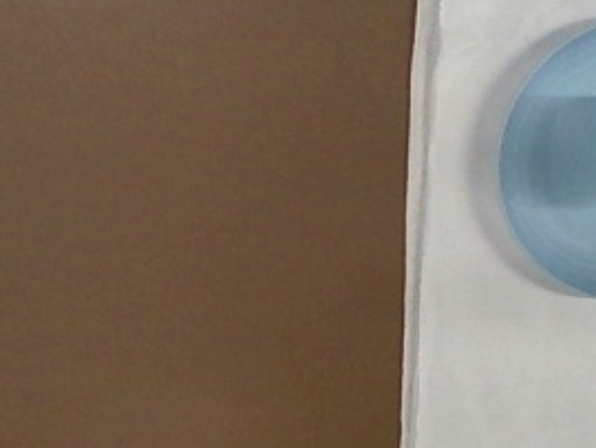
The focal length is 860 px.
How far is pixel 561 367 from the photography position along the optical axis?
2.040 ft

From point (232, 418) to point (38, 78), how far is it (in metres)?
0.280

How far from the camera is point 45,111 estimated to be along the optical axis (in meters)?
0.595

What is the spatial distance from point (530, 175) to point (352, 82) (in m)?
0.139

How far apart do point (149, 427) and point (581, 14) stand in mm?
426

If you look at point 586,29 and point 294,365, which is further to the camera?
point 294,365

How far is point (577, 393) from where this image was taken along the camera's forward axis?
625 mm

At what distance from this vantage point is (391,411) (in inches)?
24.96

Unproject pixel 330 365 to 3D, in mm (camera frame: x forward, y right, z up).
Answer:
(628, 24, -104)

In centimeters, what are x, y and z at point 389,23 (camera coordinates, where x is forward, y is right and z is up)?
(57.7, 6.2, 13.5)

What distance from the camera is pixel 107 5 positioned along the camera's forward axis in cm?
58.0

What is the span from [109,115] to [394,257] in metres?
0.222

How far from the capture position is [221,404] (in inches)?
25.03

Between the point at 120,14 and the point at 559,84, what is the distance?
30.0 centimetres

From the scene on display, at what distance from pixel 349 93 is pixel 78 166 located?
19.5cm

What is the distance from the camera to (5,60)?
23.17 inches

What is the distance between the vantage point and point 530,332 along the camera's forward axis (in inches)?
24.29

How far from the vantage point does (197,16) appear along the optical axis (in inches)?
22.82

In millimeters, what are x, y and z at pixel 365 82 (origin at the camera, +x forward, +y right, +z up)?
(586, 46, 96)

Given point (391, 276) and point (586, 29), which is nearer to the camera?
point (586, 29)

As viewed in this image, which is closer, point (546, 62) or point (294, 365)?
point (546, 62)
